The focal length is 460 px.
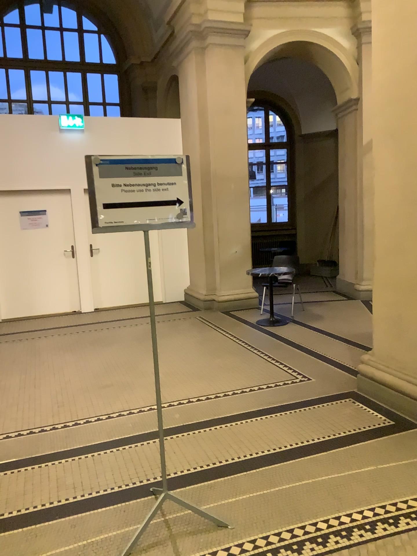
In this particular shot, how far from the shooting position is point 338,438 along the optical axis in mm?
2928

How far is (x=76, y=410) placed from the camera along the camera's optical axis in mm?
3543

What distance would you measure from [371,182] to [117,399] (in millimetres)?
2648

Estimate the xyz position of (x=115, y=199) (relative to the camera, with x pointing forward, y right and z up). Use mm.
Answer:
(2002, -401, 313)

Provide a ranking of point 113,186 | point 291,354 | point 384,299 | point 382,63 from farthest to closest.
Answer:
point 291,354 → point 384,299 → point 382,63 → point 113,186

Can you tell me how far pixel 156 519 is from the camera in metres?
2.22

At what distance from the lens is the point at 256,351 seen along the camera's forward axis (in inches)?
192

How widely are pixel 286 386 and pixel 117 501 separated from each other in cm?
187

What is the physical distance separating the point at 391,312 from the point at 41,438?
262 cm

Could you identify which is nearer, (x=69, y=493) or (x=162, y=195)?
(x=162, y=195)

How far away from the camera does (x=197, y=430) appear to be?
124 inches

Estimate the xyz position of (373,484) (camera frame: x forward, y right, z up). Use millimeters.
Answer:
(2430, 874, -1119)

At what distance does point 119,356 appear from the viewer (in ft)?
16.0

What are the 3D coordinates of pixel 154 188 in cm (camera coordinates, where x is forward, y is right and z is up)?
(206, -24, 37)

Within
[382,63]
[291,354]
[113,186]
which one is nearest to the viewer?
[113,186]

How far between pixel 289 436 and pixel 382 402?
862mm

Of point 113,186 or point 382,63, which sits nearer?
point 113,186

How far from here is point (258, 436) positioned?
3.02 m

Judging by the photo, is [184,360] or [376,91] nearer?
[376,91]

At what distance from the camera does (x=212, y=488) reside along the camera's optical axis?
8.03ft

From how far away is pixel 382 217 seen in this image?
3.42 metres

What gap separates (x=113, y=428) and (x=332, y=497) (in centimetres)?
157

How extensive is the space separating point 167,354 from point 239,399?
1.47 metres
